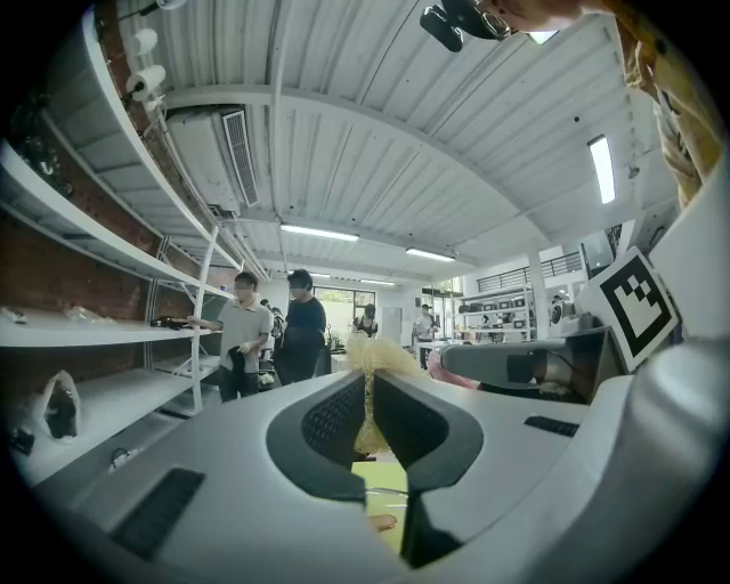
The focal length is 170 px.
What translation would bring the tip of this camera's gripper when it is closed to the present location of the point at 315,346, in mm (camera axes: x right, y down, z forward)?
(-415, 424, 1210)

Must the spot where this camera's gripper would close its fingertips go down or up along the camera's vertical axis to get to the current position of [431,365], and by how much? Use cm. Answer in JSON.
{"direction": "down", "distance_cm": 70.6}

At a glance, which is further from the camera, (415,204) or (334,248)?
(334,248)

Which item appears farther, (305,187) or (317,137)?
(305,187)

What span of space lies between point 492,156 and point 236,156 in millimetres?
2727

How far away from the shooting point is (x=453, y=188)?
2.036 metres

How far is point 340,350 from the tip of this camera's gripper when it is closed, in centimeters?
229.7

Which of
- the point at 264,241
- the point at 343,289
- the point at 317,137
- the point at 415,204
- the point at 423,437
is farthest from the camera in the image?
the point at 343,289

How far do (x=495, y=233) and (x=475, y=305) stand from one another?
6.147 ft

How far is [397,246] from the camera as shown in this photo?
11.268 feet

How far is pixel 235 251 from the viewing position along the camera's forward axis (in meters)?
3.052

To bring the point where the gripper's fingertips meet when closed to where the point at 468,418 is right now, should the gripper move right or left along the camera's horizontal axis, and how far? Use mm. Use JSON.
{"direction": "right", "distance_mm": 31}

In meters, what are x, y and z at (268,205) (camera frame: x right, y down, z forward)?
(-1.597, -1.341, 2.460)

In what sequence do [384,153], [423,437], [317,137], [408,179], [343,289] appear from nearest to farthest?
[423,437], [317,137], [384,153], [408,179], [343,289]

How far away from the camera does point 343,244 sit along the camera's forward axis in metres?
3.915

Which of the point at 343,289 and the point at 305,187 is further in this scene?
the point at 343,289

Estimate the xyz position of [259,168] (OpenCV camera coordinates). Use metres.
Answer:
(-1.344, -1.510, 1.716)

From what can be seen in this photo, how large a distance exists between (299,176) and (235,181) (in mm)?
799

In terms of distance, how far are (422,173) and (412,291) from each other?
4602 millimetres

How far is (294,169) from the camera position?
5.977ft

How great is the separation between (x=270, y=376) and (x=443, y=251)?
3.971 meters

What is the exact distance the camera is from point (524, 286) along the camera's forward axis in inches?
112.52

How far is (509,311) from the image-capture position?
3.026 m

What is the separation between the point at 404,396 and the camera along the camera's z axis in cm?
7.5

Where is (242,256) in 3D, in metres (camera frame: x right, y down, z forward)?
(-2.758, -0.699, 3.341)

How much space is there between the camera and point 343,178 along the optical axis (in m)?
2.015

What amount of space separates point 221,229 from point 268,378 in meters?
2.353
